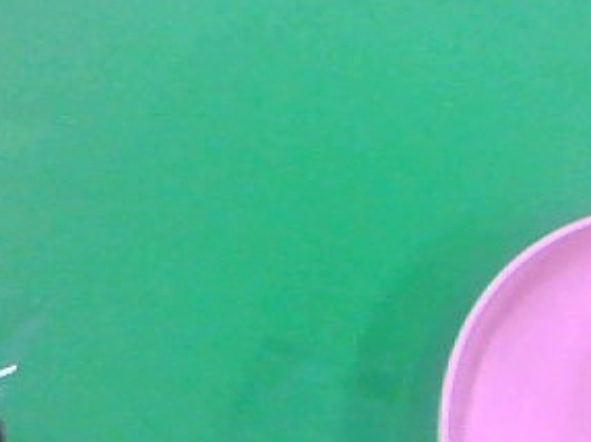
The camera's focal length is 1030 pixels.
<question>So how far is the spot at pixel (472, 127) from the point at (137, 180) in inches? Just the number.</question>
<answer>6.0</answer>
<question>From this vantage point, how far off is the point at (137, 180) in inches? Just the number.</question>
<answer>17.9</answer>
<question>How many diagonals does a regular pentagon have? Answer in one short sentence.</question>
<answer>A regular pentagon has five diagonals.</answer>
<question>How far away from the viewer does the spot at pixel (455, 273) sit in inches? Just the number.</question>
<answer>16.8</answer>
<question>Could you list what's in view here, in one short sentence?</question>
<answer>There is a green surface, part of a round pink dish with a raised rim, and a small white sliver at the left edge.</answer>
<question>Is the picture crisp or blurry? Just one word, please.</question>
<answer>Blurry</answer>
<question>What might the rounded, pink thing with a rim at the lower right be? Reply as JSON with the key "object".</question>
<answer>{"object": "plate or shallow dish"}</answer>
